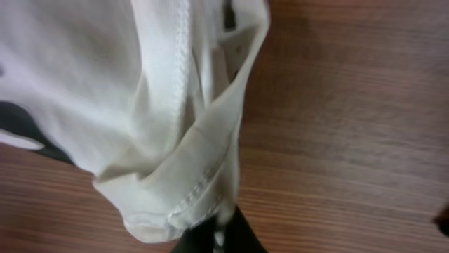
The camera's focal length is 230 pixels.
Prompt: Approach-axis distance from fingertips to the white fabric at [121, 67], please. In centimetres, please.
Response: 6.9 cm

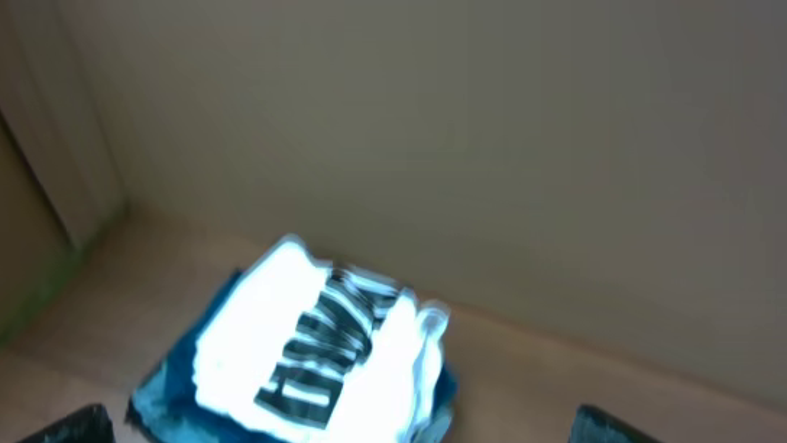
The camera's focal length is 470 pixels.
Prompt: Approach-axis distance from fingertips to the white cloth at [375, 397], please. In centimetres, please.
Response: 24.9 cm

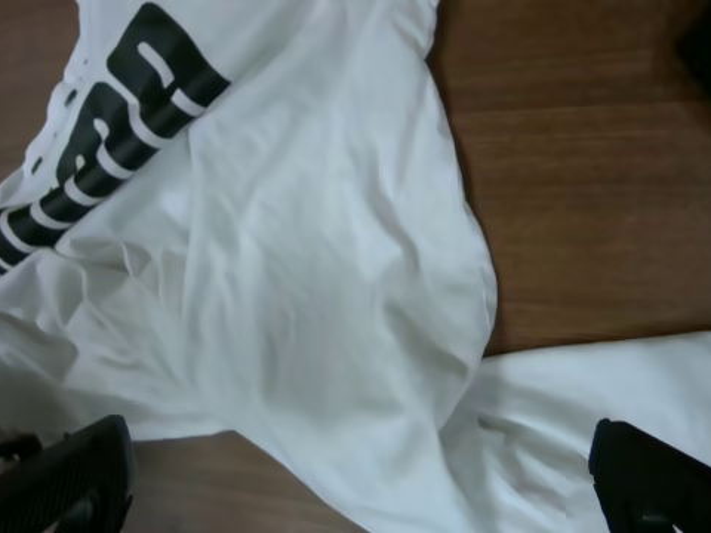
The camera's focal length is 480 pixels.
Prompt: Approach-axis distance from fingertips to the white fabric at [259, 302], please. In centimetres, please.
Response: 18.9 cm

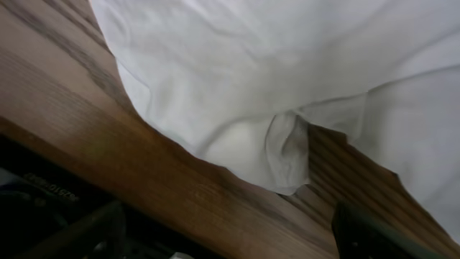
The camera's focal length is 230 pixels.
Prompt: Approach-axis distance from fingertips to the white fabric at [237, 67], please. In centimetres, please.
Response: 8.1 cm

